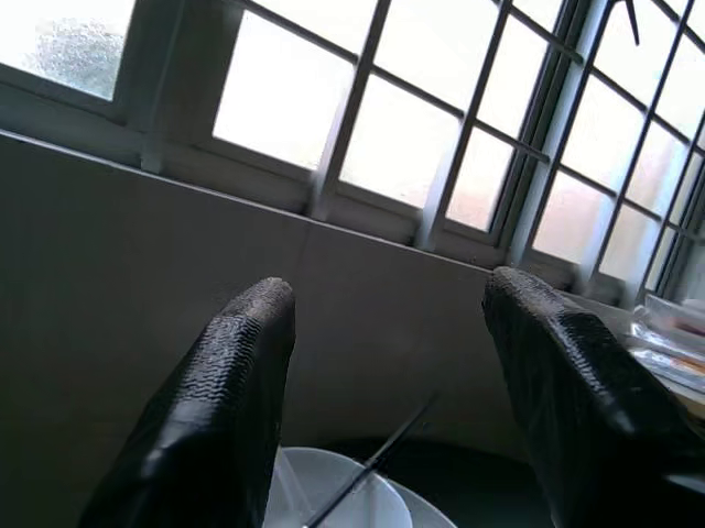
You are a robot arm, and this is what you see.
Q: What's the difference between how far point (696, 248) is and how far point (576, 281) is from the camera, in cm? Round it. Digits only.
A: 18
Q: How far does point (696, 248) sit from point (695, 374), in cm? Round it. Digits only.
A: 48
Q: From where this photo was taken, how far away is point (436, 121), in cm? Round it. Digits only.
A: 63
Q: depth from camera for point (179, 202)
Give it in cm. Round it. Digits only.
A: 40
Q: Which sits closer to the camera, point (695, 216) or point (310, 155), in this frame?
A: point (310, 155)
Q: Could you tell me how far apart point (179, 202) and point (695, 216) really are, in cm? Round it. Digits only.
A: 112
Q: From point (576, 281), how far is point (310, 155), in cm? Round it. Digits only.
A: 60
